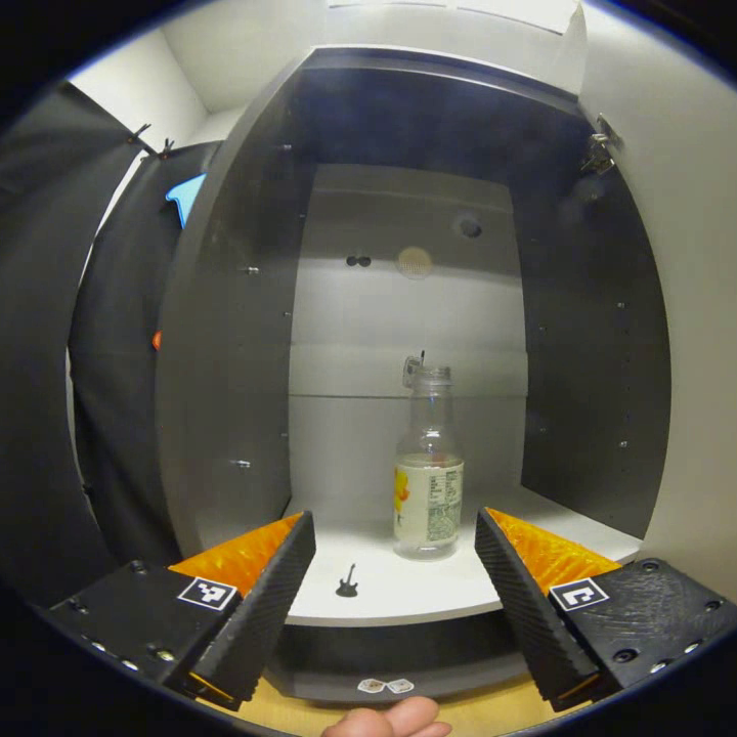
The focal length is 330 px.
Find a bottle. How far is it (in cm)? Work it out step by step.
Pixel: (429, 453)
Edge pixels: (395, 462), (462, 464)
Apparent size = sqrt((462 - 395)**2 + (464 - 462)**2) = 67 px
Actual size ~ 5.5 cm
Distance from the camera = focal length * actual size / apparent size = 330 * 5.5 / 67 = 27.1 cm
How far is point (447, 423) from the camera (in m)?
0.273
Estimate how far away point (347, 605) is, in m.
0.169
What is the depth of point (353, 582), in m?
0.202
